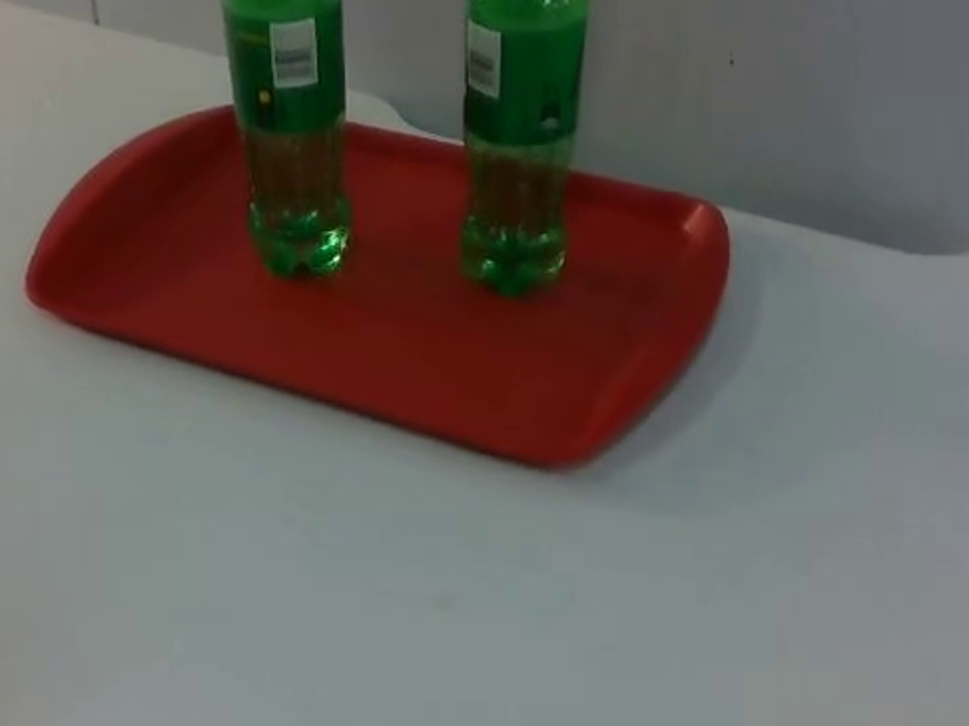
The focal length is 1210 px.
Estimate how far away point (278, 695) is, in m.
0.508
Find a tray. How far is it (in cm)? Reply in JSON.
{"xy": [401, 340], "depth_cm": 67.0}
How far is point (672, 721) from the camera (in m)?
0.492
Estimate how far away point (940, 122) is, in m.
0.687
